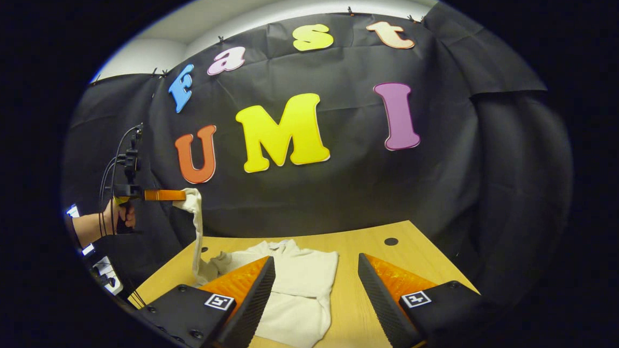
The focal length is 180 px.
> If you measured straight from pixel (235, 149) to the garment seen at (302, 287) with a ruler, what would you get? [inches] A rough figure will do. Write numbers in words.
Twenty-six inches.
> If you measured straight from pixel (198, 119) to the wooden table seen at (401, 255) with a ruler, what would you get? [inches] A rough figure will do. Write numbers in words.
Forty-four inches.
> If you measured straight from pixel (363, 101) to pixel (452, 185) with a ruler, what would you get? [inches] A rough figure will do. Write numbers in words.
Twenty-two inches.
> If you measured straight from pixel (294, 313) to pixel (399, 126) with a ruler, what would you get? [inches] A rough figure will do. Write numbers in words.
Thirty inches.
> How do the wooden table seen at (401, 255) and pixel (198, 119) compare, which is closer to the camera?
The wooden table seen at (401, 255).
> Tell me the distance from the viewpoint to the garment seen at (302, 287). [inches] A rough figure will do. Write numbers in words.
Fifteen inches.
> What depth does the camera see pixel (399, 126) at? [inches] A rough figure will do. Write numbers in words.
Twenty-three inches.
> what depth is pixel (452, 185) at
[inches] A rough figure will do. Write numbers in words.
Twenty-two inches.
